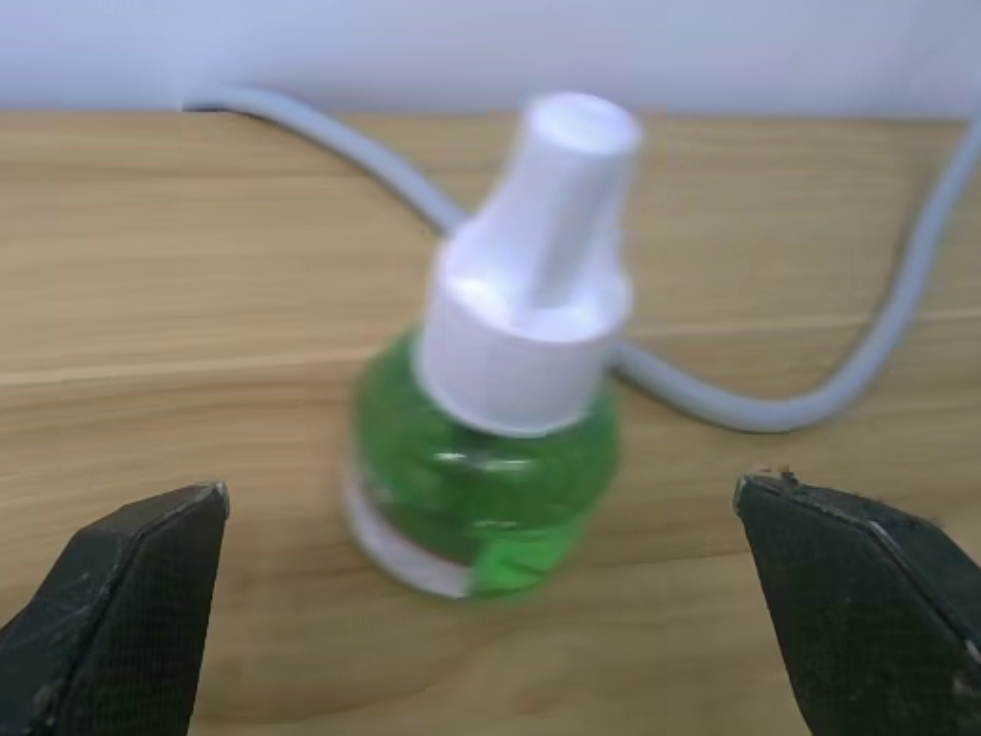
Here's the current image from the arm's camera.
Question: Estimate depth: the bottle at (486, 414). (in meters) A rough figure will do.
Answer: 0.10 m

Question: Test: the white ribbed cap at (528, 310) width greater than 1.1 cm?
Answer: yes

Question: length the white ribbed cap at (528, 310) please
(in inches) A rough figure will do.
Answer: 2 in

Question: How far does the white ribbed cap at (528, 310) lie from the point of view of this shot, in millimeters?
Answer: 91 mm

